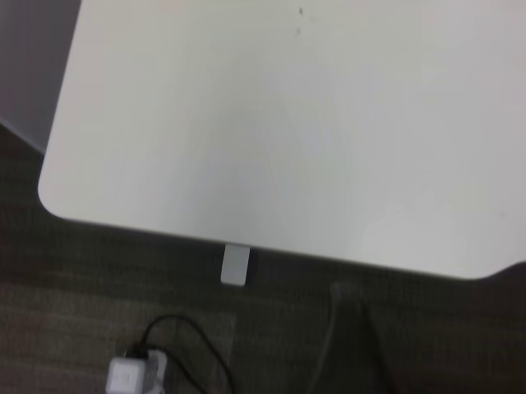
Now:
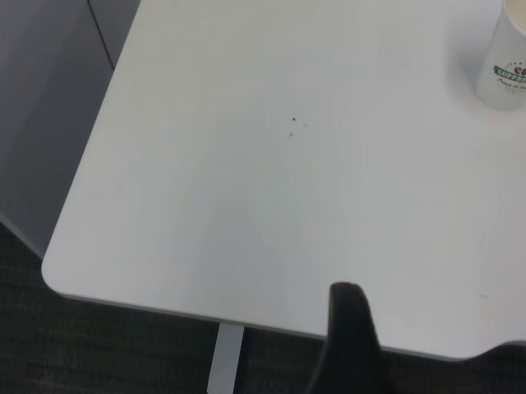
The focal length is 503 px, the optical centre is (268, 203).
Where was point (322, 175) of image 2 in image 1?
[332, 80]
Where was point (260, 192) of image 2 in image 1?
[263, 102]
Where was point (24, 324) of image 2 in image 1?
[38, 220]
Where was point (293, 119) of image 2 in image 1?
[300, 11]
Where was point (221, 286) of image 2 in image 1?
[225, 207]
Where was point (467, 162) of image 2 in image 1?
[495, 61]
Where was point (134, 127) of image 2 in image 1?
[120, 27]
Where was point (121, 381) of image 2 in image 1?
[138, 271]
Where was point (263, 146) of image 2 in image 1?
[266, 47]
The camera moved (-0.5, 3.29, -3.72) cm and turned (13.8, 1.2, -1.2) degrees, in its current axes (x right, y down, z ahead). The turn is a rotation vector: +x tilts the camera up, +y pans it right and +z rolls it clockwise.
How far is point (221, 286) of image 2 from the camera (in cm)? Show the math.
Match in image 1: (225, 207)
Lens distortion: small
With the camera's turn undone = (225, 207) rotated by (-13.8, -1.2, 1.2) degrees = (211, 330)
Parallax in y = 330 − 286 = 44 px
Pixels from centre = 330 − 203 = 127 px
Depth = (focal length × move down − pixels from centre × move ahead) / parallax = (503 × 3.29 − 127 × (-3.72)) / 44 = (1654.87 − (-472.44)) / 44 = 2127.31 / 44 = 48.3 cm
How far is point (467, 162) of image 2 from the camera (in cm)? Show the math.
Match in image 1: (495, 61)
Lens distortion: small
With the camera's turn undone = (495, 61) rotated by (-13.8, -1.2, 1.2) degrees = (476, 191)
Parallax in y = 191 − 162 = 29 px
Pixels from centre = 191 − 203 = -12 px
Depth = (focal length × move down − pixels from centre × move ahead) / parallax = (503 × 3.29 − (-12) × (-3.72)) / 29 = (1654.87 − 44.64) / 29 = 1610.23 / 29 = 55.5 cm
